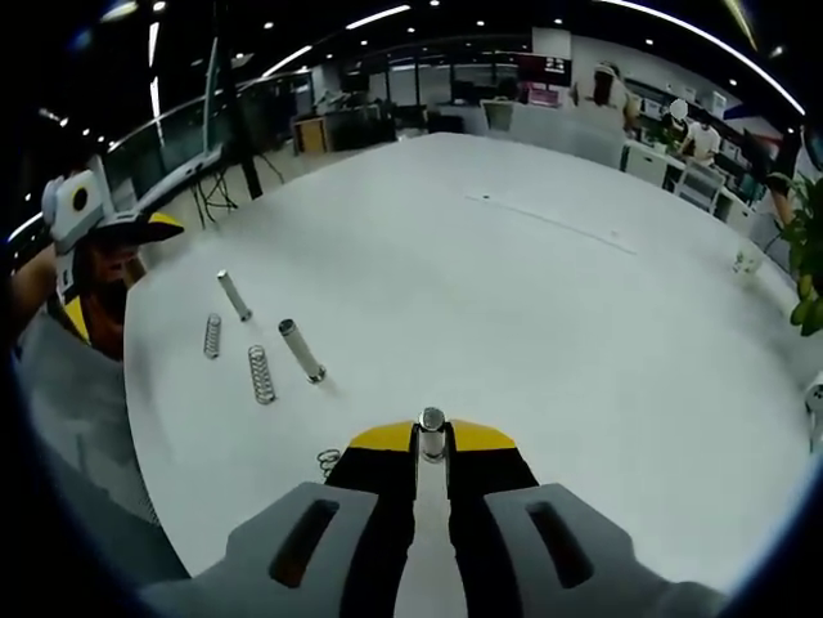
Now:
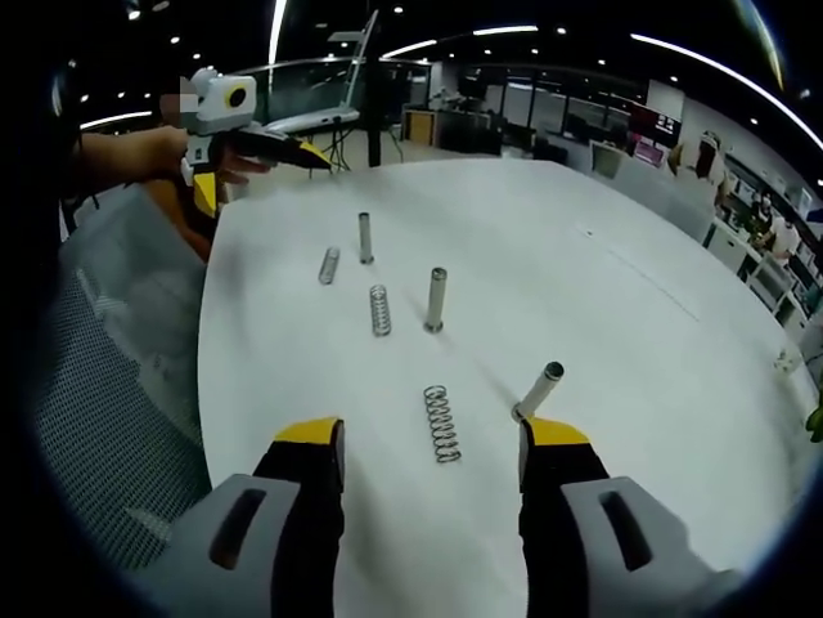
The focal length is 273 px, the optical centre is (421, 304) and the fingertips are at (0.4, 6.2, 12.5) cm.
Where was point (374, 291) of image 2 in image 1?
[252, 353]
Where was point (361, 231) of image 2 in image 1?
[227, 291]
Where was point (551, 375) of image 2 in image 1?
[428, 429]
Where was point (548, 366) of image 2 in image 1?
[425, 416]
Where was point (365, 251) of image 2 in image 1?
[240, 308]
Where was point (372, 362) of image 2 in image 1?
[264, 435]
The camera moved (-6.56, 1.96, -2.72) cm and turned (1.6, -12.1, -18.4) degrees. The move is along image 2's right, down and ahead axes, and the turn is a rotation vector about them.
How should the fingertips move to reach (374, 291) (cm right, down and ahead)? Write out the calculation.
Match in image 1: (252, 353)
Lens distortion: too large to triangulate
Estimated depth ≈ 26.1 cm
Right of the camera = (x - centre x) · depth / focal length = (374 - 421) · 26.1 / 273 = -4.5 cm
Down from the camera = (y - centre y) · depth / focal length = (291 - 304) · 26.1 / 273 = -1.2 cm
Offset = (right, down, depth) - fingertips = (-4.5, -1.2, 26.1) - (0.4, 6.2, 12.5) = (-4.9, -7.4, 13.6) cm
Between the fingers? no
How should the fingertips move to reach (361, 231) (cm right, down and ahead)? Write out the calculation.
Match in image 1: (227, 291)
Lens distortion: too large to triangulate
Estimated depth ≈ 27.9 cm
Right of the camera ≈ -6.4 cm
Down from the camera ≈ -7.8 cm
Offset = (right, down, depth) - fingertips = (-6.4, -7.8, 27.9) - (0.4, 6.2, 12.5) = (-6.8, -14.0, 15.4) cm
Between the fingers? no
